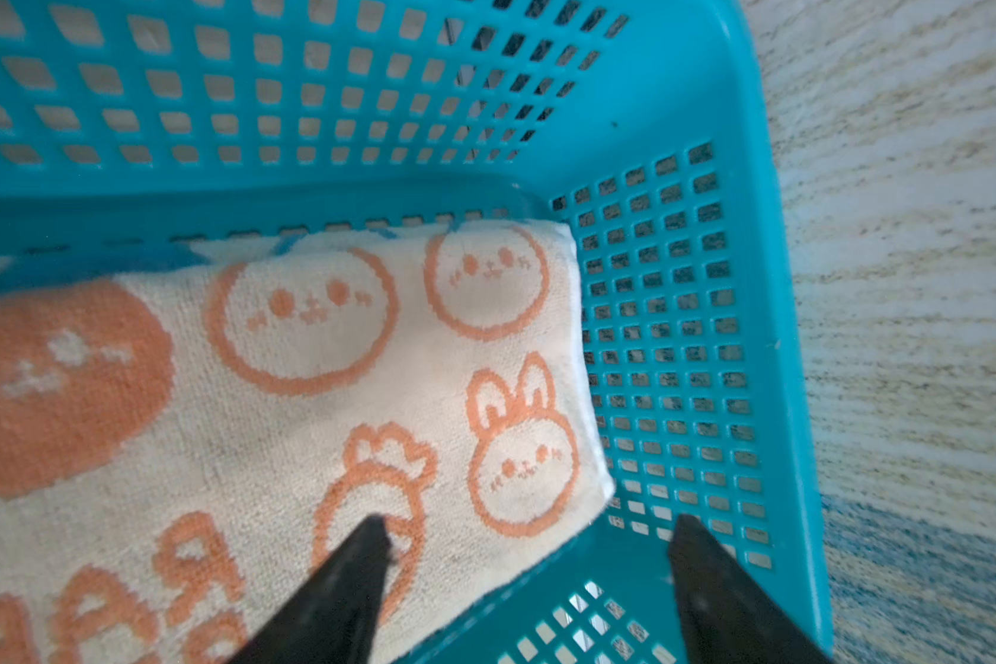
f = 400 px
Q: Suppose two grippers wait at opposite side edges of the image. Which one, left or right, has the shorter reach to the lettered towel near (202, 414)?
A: Left.
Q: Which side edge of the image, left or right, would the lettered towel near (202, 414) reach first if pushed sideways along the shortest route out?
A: Left.
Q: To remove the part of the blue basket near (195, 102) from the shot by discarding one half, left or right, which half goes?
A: Left.
